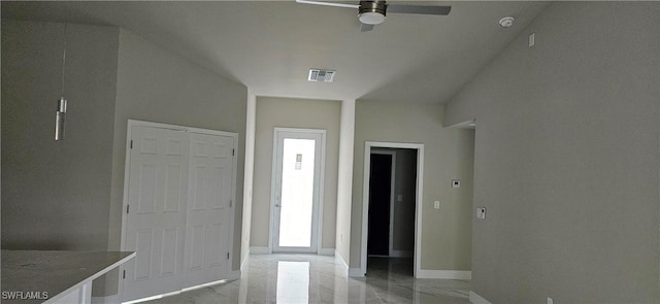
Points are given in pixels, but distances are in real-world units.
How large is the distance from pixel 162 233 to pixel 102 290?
0.86 meters

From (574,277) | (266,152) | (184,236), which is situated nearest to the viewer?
(574,277)

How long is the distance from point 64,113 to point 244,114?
3.41 m

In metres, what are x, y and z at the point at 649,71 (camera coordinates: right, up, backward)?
(1.91, 0.48, -2.94)

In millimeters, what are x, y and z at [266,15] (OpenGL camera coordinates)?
(-558, 1198, -4328)

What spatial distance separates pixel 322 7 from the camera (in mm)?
4172

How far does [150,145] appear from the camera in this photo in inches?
196

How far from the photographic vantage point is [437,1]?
13.1 ft

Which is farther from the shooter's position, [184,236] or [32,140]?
[184,236]

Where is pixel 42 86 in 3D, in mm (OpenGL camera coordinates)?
(-2619, 602, -4484)

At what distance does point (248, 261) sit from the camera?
7492 mm

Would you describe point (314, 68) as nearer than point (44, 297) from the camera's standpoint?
No

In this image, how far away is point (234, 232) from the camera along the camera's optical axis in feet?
20.6

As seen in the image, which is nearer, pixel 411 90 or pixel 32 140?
pixel 32 140

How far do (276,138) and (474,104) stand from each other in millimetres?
3629

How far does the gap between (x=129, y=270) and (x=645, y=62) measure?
4617 mm

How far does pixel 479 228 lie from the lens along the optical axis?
550 cm

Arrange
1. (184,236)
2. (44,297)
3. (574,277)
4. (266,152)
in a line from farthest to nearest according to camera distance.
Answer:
1. (266,152)
2. (184,236)
3. (574,277)
4. (44,297)

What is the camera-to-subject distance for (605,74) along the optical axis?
337cm

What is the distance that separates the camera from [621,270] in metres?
3.12

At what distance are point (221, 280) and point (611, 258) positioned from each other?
14.3 ft

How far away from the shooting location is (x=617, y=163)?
3189mm

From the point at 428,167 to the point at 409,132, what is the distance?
0.55m
